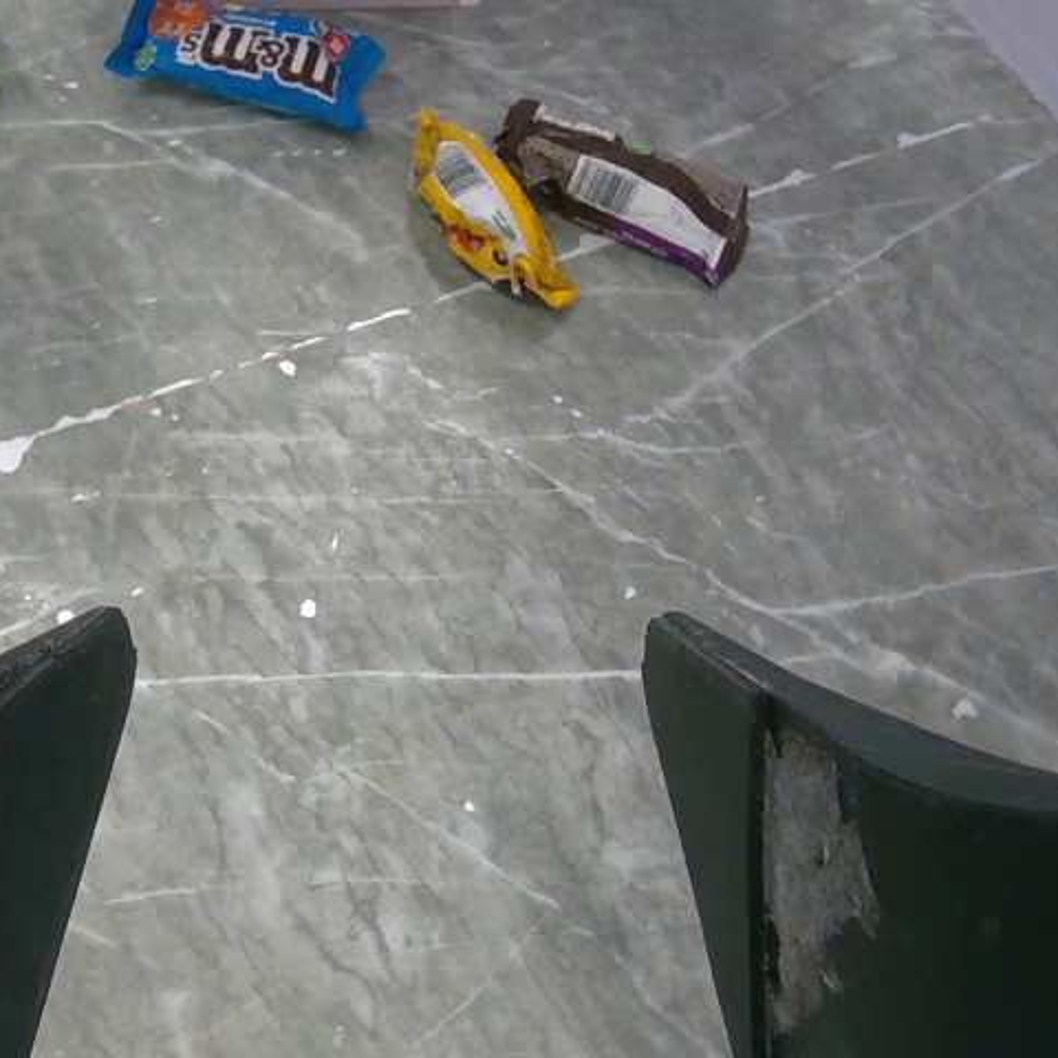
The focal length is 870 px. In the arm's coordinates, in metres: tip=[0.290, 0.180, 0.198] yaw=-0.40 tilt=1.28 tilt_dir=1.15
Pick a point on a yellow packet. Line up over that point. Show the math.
Yellow packet: pixel (479, 203)
Where the gripper would land: (384, 762)
Gap right in the image: about 0.037 m
Gap up in the image: about 0.234 m
Image right, in the arm's axes = (cos(yaw), sin(yaw)) = (cos(-0.40), sin(-0.40)) = (0.921, -0.389)
Image up, in the arm's axes = (-sin(yaw), cos(yaw)) = (0.389, 0.921)
Move = gap right * image right + gap up * image up = 0.037 * (0.921, -0.389) + 0.234 * (0.389, 0.921) = (0.125, 0.201) m
New position = tip + move = (0.290, 0.180) + (0.125, 0.201) = (0.415, 0.381) m
Length of the move = sqrt(0.125^2 + 0.201^2) = 0.237 m
Lined up to begin with (within 0.02 m)? 0.237 >= 0.02, so no
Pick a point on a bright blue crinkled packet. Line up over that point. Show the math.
Bright blue crinkled packet: pixel (294, 65)
Where the gripper would land: (384, 762)
Gap right in the image: about -0.050 m
Gap up in the image: about 0.326 m
Image right, in the arm's axes = (cos(yaw), sin(yaw)) = (cos(-0.40), sin(-0.40)) = (0.921, -0.389)
Image up, in the arm's axes = (-sin(yaw), cos(yaw)) = (0.389, 0.921)
Move = gap right * image right + gap up * image up = -0.050 * (0.921, -0.389) + 0.326 * (0.389, 0.921) = (0.081, 0.320) m
New position = tip + move = (0.290, 0.180) + (0.081, 0.320) = (0.371, 0.500) m
Length of the move = sqrt(0.081^2 + 0.320^2) = 0.330 m
Lined up to begin with (within 0.02 m)? 0.330 >= 0.02, so no
